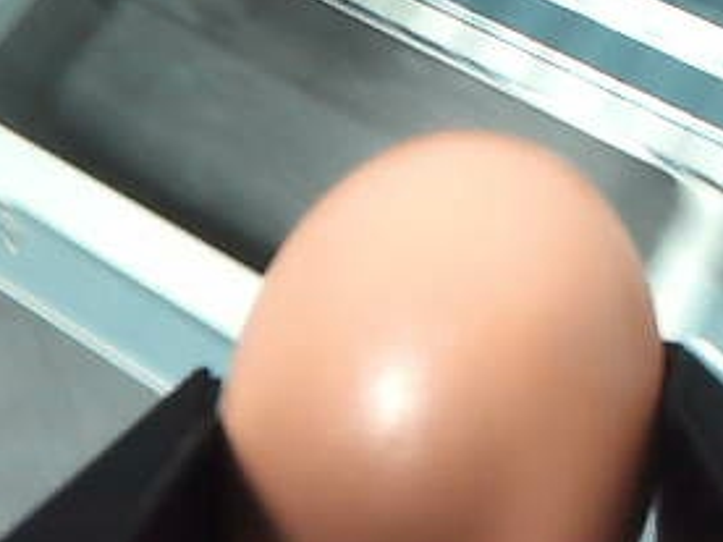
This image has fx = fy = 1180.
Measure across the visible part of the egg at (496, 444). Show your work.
True size ≈ 3.9 cm
Endpoints: (220, 406), (648, 465)
Size in the image = √((648 − 220)² + (465 − 406)²) = 432 px
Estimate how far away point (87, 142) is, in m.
0.41
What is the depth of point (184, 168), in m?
0.41
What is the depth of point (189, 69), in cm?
42.4
